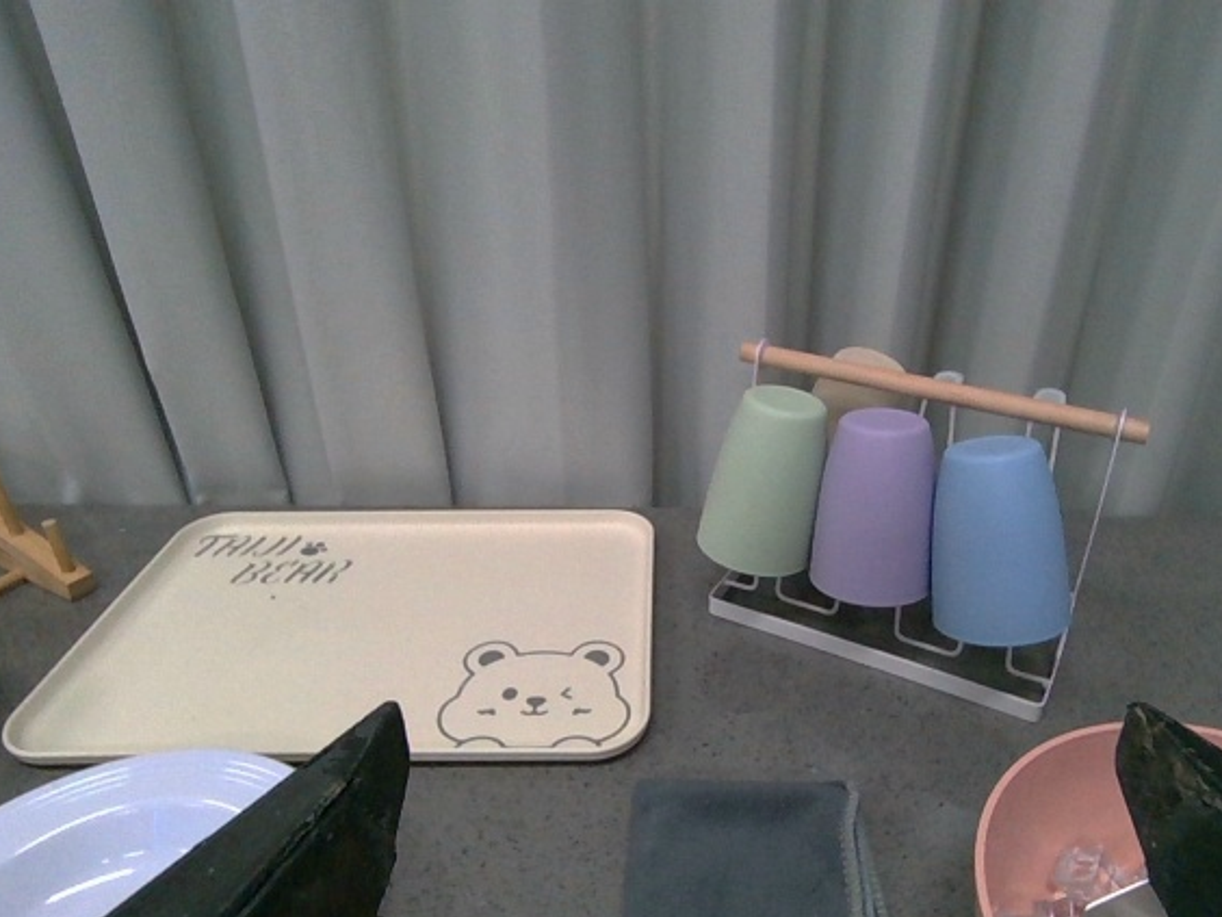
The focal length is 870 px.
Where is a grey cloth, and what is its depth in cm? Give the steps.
Location: (750, 898)
Opposite edges: (622, 903), (885, 907)
Span in pixels = sqrt((885 - 622)**2 + (907 - 903)**2) = 263 px
True span ~ 12.2 cm
Depth = focal length * true span / span in pixels = 870 * 12.2 / 263 = 40.4 cm
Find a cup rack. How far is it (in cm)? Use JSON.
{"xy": [978, 397], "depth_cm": 50.3}
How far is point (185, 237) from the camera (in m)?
0.620
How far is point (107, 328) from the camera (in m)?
0.667
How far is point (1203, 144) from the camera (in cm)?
61.5
